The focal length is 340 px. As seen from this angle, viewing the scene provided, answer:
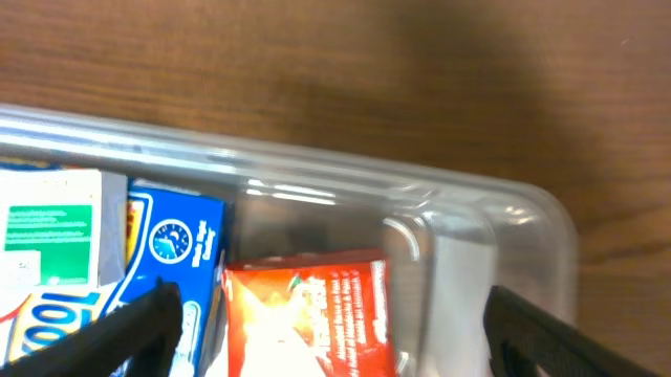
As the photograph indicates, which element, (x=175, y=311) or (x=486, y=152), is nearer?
(x=175, y=311)

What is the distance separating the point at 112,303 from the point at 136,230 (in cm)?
3.6

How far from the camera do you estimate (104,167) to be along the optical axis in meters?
0.170

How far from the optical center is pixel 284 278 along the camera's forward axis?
16.5 cm

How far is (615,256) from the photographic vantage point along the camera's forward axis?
0.721ft

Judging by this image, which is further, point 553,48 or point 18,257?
point 553,48

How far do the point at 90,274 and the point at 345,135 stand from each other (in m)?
0.147

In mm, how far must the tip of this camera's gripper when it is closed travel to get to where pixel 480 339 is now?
86

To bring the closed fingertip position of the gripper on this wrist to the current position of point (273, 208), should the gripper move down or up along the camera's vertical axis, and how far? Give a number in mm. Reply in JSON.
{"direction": "up", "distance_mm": 22}

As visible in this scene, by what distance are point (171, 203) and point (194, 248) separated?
0.083 ft

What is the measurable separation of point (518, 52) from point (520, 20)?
0.076 ft

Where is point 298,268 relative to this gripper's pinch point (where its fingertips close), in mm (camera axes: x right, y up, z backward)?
(-16, -5, -71)

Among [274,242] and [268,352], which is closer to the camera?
[268,352]

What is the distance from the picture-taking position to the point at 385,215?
0.209 metres

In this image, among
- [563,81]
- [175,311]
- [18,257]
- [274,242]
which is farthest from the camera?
[563,81]

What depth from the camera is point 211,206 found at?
0.171 m

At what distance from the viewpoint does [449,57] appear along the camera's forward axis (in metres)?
0.222

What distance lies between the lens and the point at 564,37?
9.03 inches

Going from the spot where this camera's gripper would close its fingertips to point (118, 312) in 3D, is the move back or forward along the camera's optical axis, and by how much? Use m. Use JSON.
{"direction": "back", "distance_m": 0.017}

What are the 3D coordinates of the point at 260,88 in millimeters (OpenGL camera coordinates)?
(-44, 61, -209)

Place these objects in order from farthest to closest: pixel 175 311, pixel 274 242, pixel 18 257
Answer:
pixel 274 242
pixel 18 257
pixel 175 311

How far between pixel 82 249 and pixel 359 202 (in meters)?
0.140

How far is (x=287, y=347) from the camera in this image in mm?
163

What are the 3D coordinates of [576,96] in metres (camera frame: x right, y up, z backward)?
(0.164, 0.061, -0.227)

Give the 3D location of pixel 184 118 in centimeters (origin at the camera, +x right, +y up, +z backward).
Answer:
(-8.9, 4.1, -20.4)

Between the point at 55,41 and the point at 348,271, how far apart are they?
0.219 metres

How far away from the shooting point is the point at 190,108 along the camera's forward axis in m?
0.204
